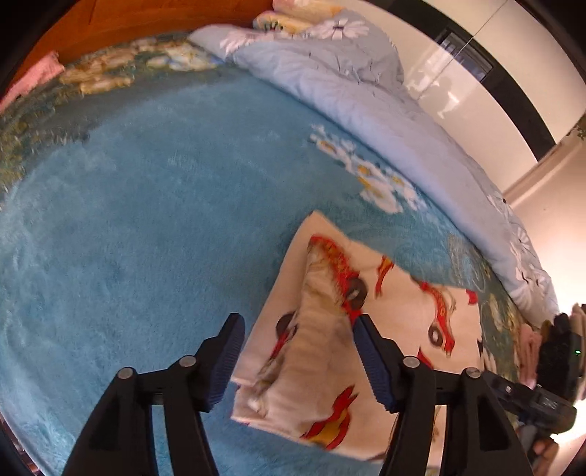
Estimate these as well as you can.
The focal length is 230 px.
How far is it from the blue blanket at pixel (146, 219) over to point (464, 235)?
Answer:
approximately 51.4 centimetres
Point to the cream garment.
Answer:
(403, 318)
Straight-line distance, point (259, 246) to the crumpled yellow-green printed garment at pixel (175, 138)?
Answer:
no crumpled yellow-green printed garment in view
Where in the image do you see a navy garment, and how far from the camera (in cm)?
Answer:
no navy garment visible
